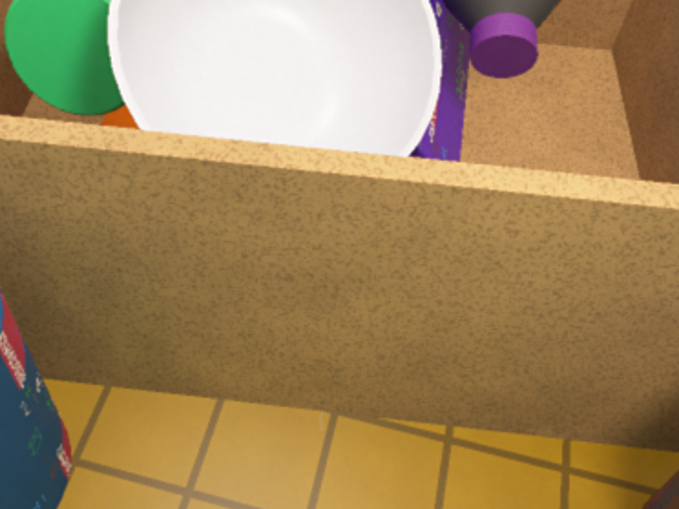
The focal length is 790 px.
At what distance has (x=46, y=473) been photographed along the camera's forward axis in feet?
1.051

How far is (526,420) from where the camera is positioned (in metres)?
0.371

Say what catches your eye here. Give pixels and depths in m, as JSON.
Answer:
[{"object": "bowl", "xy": [274, 26], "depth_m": 0.338}]

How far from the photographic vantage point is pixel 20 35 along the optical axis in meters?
0.335

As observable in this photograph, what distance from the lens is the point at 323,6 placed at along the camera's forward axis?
0.338m

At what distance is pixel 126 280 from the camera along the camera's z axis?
0.305m

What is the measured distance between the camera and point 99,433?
0.369 meters

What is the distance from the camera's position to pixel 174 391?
0.380 meters
